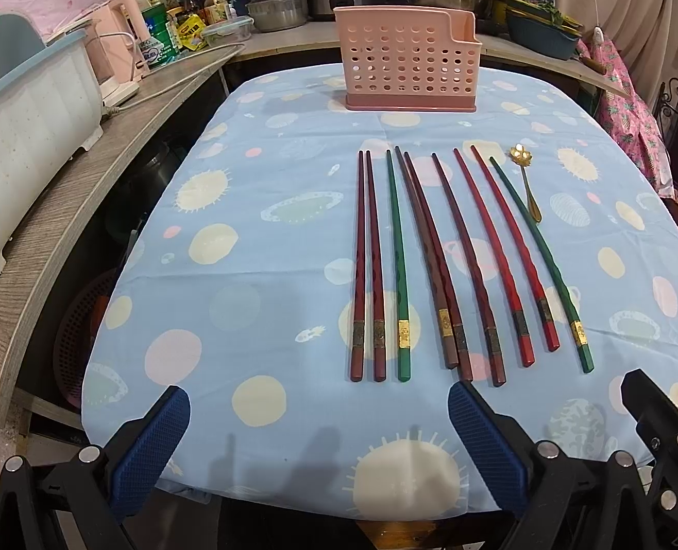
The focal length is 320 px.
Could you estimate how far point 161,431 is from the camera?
0.076 m

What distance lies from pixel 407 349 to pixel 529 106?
46.7 cm

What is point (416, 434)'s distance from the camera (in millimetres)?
164

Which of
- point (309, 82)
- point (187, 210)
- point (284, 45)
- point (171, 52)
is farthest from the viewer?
point (171, 52)

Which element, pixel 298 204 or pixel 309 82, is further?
pixel 309 82

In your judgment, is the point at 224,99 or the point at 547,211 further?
the point at 224,99

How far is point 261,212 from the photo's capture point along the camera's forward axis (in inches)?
11.23

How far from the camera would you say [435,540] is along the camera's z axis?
309 mm

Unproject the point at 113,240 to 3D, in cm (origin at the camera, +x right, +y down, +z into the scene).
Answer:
(-49.3, -8.4, 56.7)

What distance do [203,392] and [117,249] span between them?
56.7cm

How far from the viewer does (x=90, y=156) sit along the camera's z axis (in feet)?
1.020

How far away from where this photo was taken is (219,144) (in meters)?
0.376

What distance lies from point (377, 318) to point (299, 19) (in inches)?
37.99

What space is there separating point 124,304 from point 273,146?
24.2 centimetres

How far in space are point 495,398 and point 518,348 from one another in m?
0.040

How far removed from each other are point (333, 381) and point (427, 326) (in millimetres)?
72

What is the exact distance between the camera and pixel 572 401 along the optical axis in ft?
0.521

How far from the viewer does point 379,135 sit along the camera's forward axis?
34.3 cm

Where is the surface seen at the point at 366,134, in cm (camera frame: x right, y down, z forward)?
(3.4, -16.6, 34.8)

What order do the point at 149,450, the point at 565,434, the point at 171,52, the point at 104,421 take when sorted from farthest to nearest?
1. the point at 171,52
2. the point at 104,421
3. the point at 565,434
4. the point at 149,450

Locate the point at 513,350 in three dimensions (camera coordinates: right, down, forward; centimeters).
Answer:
(11.9, 4.9, 18.7)

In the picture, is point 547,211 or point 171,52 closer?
point 547,211

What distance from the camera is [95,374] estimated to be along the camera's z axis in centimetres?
19.9
